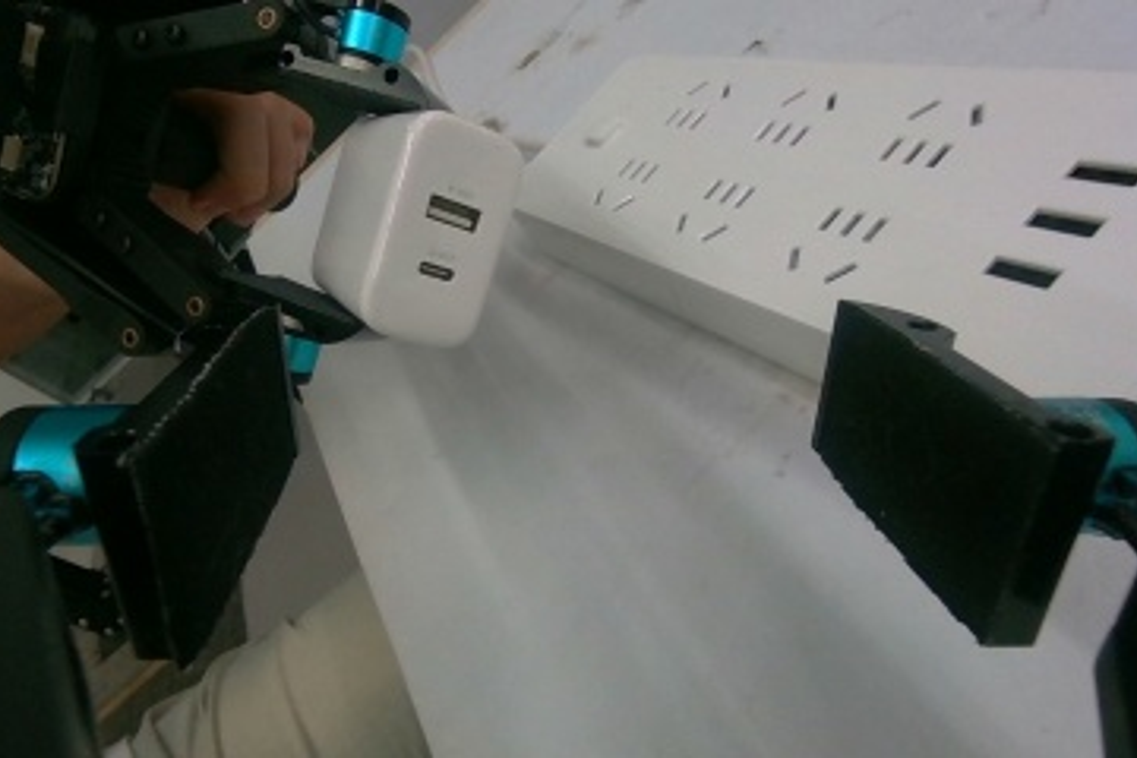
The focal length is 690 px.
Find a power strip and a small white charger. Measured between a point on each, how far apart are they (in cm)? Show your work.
Power strip: pixel (759, 187), depth ≈ 19.9 cm
Small white charger: pixel (421, 203), depth ≈ 14.0 cm
Gap across the image ≈ 9.3 cm
Depth gap = 19.9 - 14.0 = 5.9 cm
Straight-line distance = √(gap across the image² + depth gap²) = √(9.3² + 5.9²) = 11.0 cm
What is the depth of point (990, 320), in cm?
13.9
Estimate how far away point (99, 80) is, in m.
0.175
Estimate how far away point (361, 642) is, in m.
0.409
